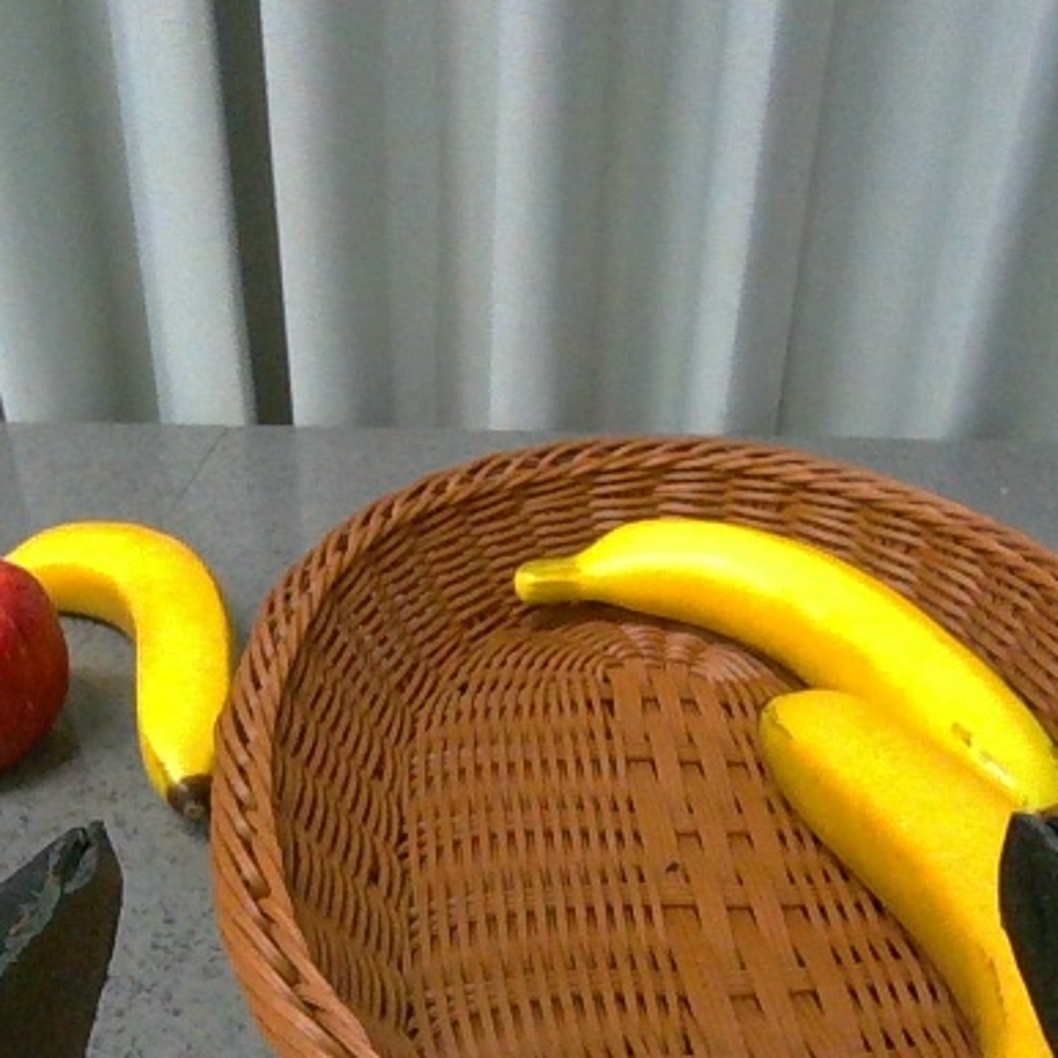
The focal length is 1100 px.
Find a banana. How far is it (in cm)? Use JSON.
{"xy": [755, 587], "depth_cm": 37.5}
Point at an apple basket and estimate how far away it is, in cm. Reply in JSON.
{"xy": [549, 952], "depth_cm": 27.9}
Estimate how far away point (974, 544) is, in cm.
37.0
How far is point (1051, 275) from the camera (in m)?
0.59
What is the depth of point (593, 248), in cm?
61.7
